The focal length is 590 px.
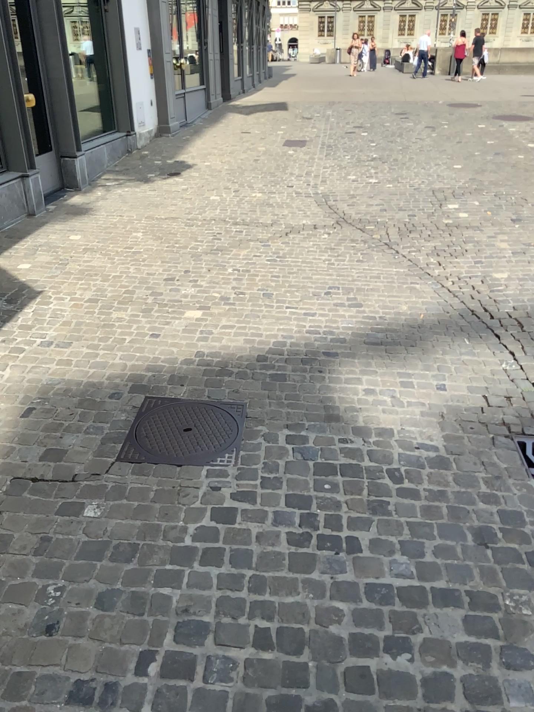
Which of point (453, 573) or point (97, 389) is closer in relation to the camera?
point (453, 573)

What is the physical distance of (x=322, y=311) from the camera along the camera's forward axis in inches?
155

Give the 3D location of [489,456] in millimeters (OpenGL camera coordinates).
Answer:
(972, -469, -2559)

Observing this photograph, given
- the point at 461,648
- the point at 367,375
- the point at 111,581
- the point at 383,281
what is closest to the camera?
the point at 461,648

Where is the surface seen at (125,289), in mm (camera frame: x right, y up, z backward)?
(-1000, 419, -4184)

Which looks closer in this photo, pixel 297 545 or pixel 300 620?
pixel 300 620

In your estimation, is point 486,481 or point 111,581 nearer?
point 111,581

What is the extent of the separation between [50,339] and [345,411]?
1788 mm

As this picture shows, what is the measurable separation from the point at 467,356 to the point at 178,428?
176 cm

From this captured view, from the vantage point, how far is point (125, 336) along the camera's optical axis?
351 cm

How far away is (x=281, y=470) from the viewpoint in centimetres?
244

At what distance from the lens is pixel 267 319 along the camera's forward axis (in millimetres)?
3801

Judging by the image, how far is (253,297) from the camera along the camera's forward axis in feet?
13.5

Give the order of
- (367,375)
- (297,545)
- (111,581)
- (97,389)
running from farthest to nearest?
(367,375) > (97,389) > (297,545) > (111,581)

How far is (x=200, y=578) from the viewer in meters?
1.91

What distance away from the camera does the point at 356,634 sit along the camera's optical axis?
1.74 meters

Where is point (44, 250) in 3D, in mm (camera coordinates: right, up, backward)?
(-1855, 821, -4934)

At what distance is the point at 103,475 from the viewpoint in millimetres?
2375

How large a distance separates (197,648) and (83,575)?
1.54 feet

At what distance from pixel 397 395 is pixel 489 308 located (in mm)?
1473

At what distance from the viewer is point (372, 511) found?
87.5 inches

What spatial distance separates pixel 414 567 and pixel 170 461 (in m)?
1.06

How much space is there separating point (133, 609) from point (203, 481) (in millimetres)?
644
